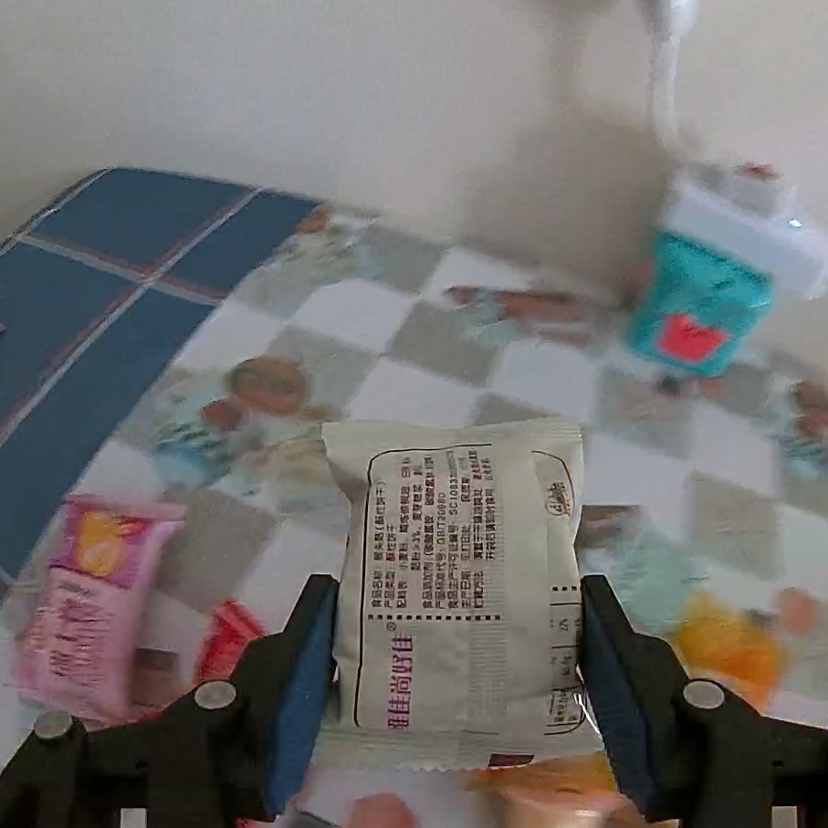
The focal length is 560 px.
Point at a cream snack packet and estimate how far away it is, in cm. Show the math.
Pixel: (459, 585)
Edges: (340, 591), (578, 590)
Apparent size = sqrt((578 - 340)^2 + (591 - 590)^2) = 238 px
Physical size: about 4.8 cm
Depth = focal length * physical size / apparent size = 560 * 4.8 / 238 = 11.3 cm
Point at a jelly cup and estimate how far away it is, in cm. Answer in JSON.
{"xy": [550, 822], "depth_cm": 17.0}
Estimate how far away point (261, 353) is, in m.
0.33
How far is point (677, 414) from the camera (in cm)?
34.4
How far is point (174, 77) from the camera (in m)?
0.37
